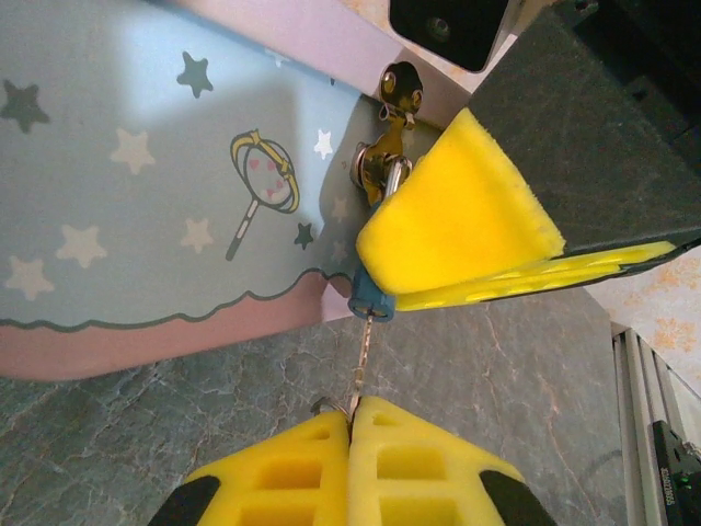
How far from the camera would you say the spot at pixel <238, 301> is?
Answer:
roughly 8.9 cm
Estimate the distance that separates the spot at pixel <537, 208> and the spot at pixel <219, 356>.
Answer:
roughly 14.8 cm
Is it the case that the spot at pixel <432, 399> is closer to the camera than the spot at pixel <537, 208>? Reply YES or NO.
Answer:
NO
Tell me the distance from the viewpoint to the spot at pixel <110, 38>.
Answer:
roughly 6.4 cm
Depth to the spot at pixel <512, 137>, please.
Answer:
roughly 8.5 cm
